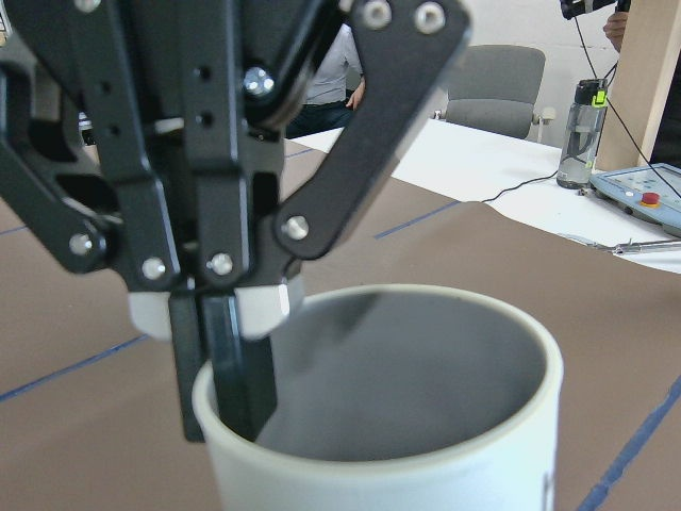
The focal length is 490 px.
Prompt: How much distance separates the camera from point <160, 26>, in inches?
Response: 4.4

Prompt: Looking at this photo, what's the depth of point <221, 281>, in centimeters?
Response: 11.8

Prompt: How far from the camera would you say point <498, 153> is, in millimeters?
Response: 1356

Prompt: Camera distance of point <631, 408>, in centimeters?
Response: 42.4

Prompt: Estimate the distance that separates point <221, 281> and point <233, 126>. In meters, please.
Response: 0.036

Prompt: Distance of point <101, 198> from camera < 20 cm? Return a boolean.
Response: true

